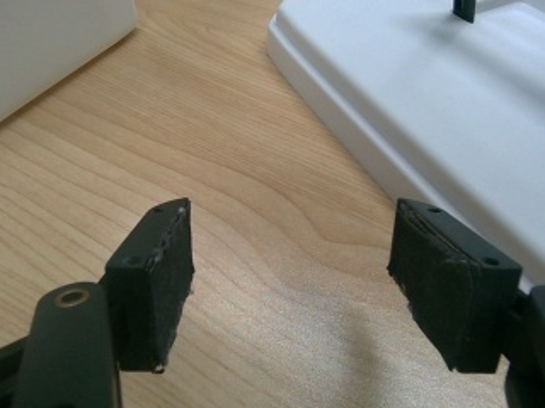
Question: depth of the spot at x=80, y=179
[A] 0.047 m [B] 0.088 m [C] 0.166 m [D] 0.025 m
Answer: [C]

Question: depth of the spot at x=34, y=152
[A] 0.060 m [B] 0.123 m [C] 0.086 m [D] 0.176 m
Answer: [D]

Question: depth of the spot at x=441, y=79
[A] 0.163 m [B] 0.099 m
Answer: [A]

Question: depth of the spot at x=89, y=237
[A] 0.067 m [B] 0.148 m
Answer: [B]

